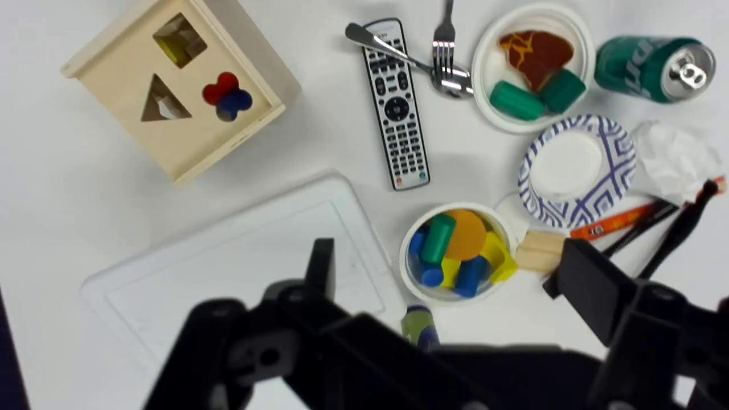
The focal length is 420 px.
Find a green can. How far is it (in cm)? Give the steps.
Pixel: (631, 69)
Edge pixels: (653, 100), (656, 37)
Apparent size = √((656 - 653)² + (100 - 37)²) = 63 px
True size ≈ 6.6 cm
Distance = focal length × true size / apparent size = 420 × 6.6 / 63 = 44.0 cm
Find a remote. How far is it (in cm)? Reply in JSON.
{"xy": [397, 128], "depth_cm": 52.3}
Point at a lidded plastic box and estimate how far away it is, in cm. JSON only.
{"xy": [240, 257], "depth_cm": 46.1}
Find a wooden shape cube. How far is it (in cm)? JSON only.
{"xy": [188, 86], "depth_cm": 38.4}
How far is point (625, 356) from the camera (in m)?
0.085
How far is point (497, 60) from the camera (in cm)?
51.7
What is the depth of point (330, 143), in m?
0.544
